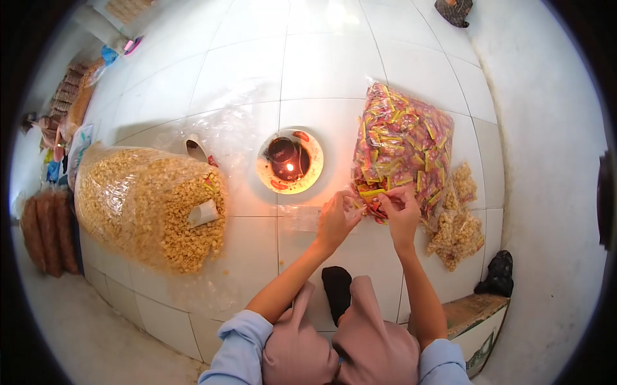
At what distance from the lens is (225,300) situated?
56.3cm

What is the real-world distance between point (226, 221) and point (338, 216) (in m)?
0.353

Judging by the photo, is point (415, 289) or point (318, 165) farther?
point (318, 165)

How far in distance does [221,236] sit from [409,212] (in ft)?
1.667

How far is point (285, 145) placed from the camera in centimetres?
52.1

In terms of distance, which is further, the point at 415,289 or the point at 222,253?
the point at 222,253

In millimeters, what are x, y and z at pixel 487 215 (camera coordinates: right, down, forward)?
(703, 63, 551)

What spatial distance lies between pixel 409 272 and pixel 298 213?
343 millimetres

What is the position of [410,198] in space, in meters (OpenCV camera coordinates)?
(0.176, -0.002, 0.318)

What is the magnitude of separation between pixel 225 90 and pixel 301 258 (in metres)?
0.684

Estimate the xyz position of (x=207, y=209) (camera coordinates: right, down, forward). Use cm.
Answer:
(-30.3, 2.7, 52.3)

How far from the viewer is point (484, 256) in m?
0.538

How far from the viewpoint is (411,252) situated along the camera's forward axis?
0.304m

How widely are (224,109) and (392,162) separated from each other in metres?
0.550

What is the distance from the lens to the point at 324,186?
0.609 meters

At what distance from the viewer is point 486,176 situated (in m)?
0.560

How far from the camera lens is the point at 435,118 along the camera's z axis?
460mm

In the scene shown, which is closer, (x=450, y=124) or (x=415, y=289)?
(x=415, y=289)

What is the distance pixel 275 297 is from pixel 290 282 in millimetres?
43

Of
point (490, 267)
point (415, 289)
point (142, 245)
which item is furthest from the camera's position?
point (490, 267)

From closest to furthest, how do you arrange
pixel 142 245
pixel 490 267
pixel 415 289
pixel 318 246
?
pixel 415 289 < pixel 318 246 < pixel 142 245 < pixel 490 267

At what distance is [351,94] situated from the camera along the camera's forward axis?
0.593 m

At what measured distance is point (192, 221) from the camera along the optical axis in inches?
22.00
